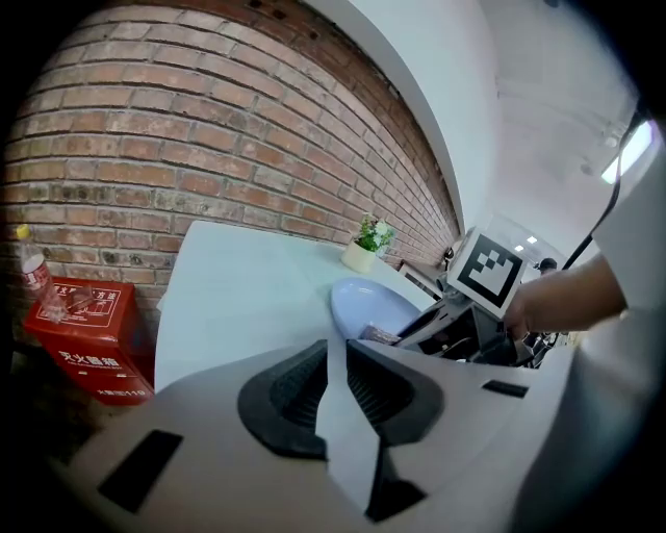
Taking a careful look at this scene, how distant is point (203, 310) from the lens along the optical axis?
0.152 meters

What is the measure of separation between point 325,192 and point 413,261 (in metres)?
1.186

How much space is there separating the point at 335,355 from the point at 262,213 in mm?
429

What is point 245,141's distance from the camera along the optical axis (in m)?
0.302

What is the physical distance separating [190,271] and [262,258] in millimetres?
148

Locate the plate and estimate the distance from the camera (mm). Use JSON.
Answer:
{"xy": [380, 307], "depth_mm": 337}

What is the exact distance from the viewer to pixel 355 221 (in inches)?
26.87

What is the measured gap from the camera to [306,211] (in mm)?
522

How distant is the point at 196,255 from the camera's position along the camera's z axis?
0.224m

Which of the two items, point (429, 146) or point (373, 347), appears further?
point (429, 146)

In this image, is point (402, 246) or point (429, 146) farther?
point (402, 246)

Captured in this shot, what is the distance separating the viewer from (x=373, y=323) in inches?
10.87

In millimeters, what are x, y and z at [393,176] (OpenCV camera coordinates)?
(289, -424, 666)

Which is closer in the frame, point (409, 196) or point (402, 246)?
point (409, 196)

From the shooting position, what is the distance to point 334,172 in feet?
1.629

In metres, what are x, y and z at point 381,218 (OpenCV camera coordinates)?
(0.250, -0.245, 0.781)

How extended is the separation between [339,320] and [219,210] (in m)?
0.413

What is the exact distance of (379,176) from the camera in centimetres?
61.8
